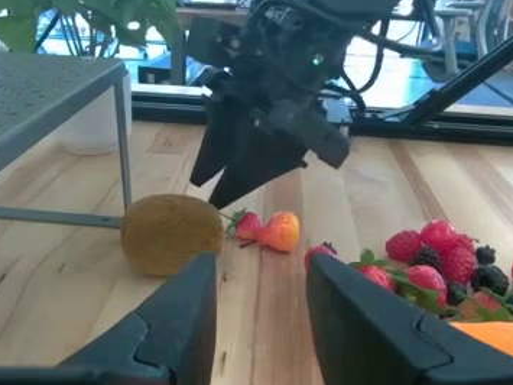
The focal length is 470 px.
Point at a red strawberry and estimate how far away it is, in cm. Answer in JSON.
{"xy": [460, 261], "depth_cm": 33.0}
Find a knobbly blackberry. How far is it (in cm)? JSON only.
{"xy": [492, 280], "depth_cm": 31.6}
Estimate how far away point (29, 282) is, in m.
0.322
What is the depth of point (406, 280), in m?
0.299
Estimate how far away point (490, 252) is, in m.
0.349
